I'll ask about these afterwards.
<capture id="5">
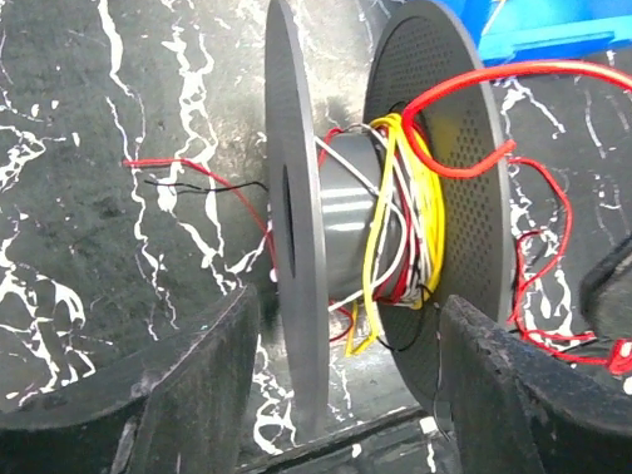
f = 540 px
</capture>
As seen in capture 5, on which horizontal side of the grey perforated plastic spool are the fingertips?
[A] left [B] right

[A] left

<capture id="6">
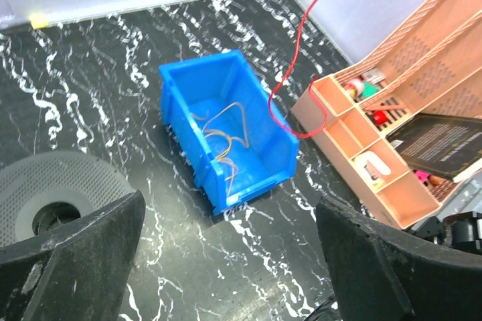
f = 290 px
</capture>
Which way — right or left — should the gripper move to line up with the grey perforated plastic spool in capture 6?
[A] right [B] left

[B] left

